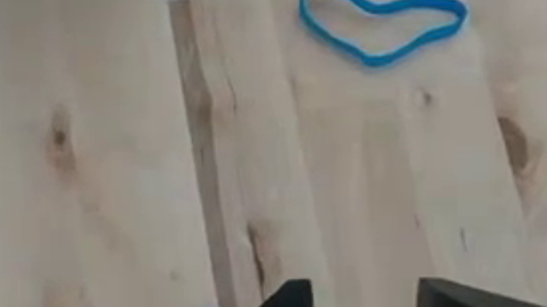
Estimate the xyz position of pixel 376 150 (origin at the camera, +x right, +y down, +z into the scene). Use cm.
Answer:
(4.3, -0.1, 26.9)

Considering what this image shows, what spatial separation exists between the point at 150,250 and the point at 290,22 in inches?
4.47

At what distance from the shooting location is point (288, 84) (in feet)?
0.90

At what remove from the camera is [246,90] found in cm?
27.2

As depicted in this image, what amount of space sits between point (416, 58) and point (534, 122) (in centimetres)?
5.9

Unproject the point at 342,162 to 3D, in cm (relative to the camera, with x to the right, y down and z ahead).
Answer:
(2.9, 0.4, 26.6)

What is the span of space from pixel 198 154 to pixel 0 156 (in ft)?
0.25

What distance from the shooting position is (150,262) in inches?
9.76

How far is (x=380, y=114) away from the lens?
0.27 metres

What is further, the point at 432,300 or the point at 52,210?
the point at 52,210

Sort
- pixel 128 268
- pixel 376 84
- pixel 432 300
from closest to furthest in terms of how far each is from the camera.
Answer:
pixel 432 300, pixel 128 268, pixel 376 84

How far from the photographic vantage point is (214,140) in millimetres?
265

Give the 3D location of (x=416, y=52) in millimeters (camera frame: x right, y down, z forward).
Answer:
(63, -44, 284)

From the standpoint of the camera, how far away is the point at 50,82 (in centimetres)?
26.6

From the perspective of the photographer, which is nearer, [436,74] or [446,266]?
[446,266]

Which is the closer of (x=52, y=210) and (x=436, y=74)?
(x=52, y=210)

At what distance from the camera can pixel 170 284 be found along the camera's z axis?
9.68 inches

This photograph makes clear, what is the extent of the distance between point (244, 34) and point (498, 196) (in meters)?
0.13

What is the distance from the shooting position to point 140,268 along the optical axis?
0.25 m

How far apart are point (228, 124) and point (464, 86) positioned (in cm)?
10.4

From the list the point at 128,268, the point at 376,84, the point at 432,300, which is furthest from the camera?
the point at 376,84

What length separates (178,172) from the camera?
259 millimetres
